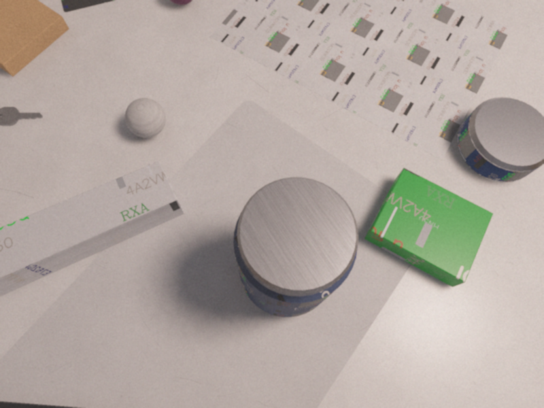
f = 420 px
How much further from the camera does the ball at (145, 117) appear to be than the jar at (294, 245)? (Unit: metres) ~0.135 m
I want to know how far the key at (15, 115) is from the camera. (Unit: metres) ~0.439 m
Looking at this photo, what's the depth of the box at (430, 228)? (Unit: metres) ~0.384 m
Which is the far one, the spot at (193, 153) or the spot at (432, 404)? the spot at (193, 153)
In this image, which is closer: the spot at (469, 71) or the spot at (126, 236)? the spot at (126, 236)
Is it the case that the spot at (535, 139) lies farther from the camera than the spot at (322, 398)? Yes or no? yes
